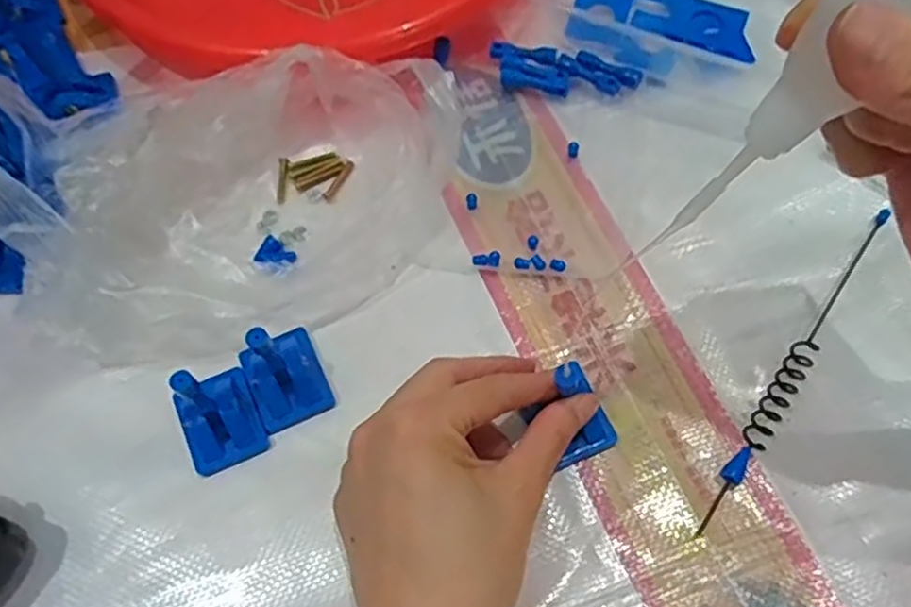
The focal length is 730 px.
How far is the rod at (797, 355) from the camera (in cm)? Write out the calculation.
Opposite edges: (881, 209), (705, 531)
Physical span ≈ 16.7 cm
Span in pixels = √((881 - 705)² + (531 - 209)²) = 367 px
Distance = focal length · physical span / span in pixels = 730 · 16.7 / 367 = 33.2 cm
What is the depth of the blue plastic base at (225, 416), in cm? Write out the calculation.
Opposite edges: (179, 370), (214, 475)
Physical span ≈ 4.8 cm
Span in pixels = √((214 - 179)² + (475 - 370)²) = 111 px
Distance = focal length · physical span / span in pixels = 730 · 4.8 / 111 = 31.6 cm
